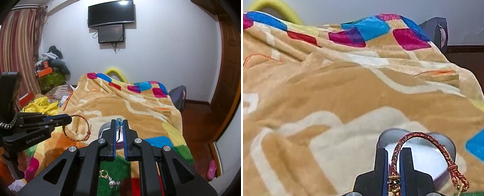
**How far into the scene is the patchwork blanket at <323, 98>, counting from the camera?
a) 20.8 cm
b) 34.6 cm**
b

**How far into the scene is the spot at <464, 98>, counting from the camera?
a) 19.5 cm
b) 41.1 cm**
b

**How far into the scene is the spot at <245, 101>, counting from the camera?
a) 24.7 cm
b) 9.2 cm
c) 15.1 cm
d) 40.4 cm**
d

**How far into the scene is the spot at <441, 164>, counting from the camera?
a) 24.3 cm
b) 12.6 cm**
a

